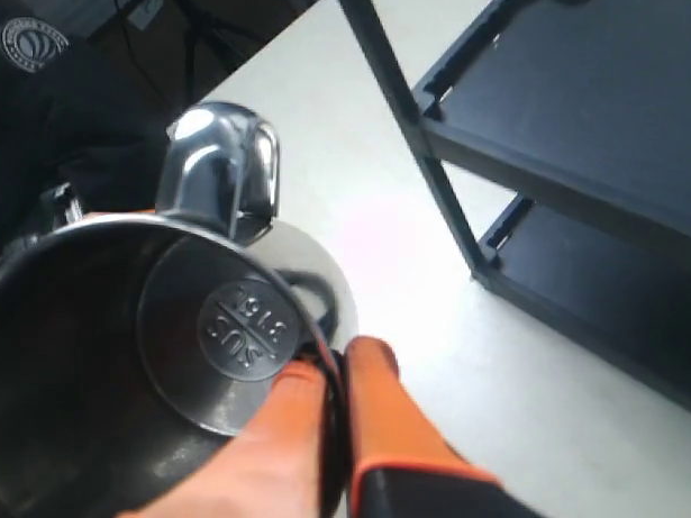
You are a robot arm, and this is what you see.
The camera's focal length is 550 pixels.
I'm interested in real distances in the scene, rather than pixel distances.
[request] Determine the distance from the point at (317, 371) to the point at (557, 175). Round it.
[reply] 0.17 metres
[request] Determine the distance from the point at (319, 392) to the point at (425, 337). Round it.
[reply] 0.34 metres
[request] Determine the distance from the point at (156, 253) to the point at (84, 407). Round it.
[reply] 0.04 metres
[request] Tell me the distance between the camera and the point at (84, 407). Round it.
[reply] 0.15 metres
